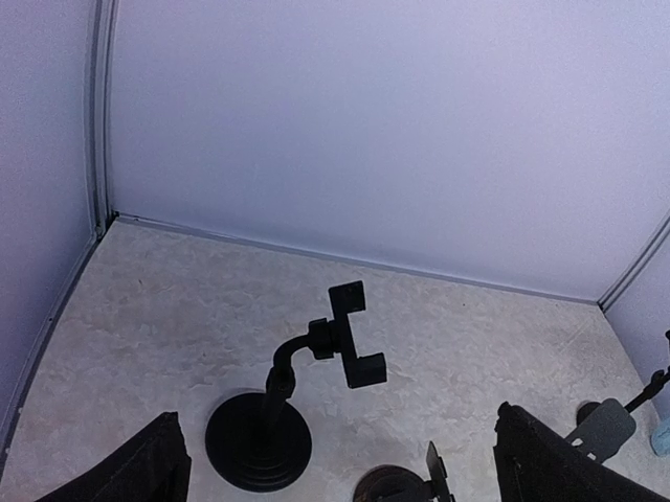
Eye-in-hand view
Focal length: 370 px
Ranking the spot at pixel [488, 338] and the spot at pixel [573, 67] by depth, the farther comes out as the spot at pixel [488, 338].
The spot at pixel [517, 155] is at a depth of 54.9 cm.
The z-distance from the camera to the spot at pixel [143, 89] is 43.2 cm.
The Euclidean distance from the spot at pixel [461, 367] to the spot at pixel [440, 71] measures 43.0 cm.
